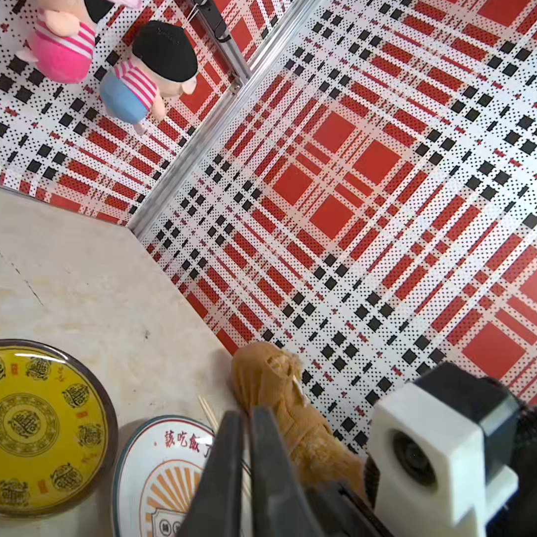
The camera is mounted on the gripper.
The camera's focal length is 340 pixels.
1. You're trying to reach the shaggy tan plush toy. Move left or right? Tell me briefly.
My answer: right.
2. What's the distance to the shaggy tan plush toy from the camera position? No need to be exact. Tell me briefly.
Close to 0.48 m.
